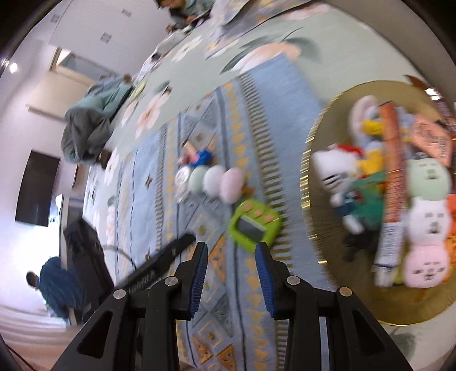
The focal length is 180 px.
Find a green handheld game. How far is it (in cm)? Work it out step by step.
Location: (254, 223)
Opposite edges: (233, 214), (275, 238)
Size in pixels = √((275 - 233)² + (238 - 214)²) = 48 px
Physical size ≈ 6.8 cm
Distance from the camera = focal length · physical size / size in pixels = 180 · 6.8 / 48 = 25.5 cm
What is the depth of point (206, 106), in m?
0.35
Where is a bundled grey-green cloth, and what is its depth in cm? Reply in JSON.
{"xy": [89, 129], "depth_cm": 67.5}
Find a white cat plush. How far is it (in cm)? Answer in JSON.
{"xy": [336, 165], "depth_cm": 14.5}
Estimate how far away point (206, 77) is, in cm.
37.6
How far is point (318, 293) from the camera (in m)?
0.07
